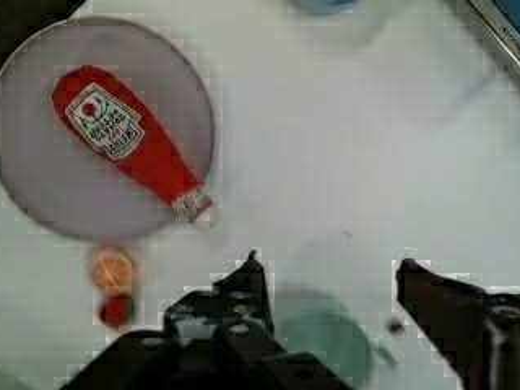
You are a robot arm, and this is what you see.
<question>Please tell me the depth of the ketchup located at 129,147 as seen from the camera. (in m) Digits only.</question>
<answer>0.489</answer>
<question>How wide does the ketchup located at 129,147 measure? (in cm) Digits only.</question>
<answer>6.0</answer>
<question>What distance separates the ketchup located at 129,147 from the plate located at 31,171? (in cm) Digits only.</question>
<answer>11.9</answer>
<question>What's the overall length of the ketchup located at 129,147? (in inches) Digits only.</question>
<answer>7.5</answer>
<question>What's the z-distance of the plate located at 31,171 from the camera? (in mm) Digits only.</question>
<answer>527</answer>
